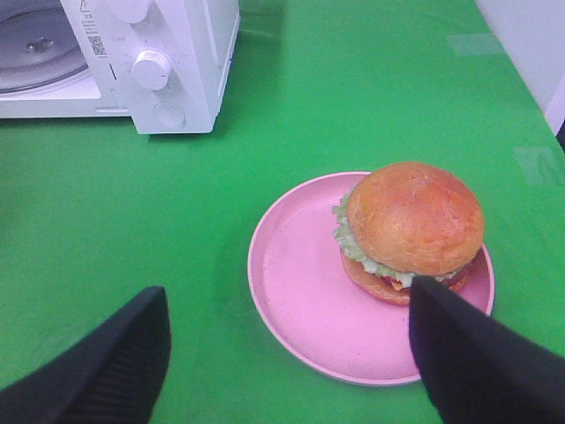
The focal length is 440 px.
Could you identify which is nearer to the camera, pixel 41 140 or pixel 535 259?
pixel 535 259

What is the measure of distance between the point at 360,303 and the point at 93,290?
247 mm

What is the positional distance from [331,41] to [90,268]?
1.565 ft

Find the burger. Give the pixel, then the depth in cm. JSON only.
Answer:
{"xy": [412, 226], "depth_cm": 33.1}

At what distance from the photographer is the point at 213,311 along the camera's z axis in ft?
1.291

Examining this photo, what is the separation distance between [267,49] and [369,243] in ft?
1.420

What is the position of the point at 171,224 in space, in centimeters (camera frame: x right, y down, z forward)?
(-11.5, 3.0, 46.1)

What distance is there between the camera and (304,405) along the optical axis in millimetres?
338

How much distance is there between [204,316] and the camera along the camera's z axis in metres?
0.391

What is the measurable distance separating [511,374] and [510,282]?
0.361m

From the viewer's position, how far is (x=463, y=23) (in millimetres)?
703

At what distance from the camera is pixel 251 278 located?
0.388 m

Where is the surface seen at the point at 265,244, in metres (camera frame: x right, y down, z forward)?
(-0.017, 0.047, 0.425)

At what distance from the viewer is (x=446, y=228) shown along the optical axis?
0.331 meters

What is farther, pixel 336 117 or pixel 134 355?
pixel 336 117

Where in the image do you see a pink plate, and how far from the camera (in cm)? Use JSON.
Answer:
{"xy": [300, 283], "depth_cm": 40.6}

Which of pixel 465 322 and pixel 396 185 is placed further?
pixel 396 185

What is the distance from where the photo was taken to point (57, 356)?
2.84 inches

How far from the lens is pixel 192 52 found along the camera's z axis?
0.449 meters
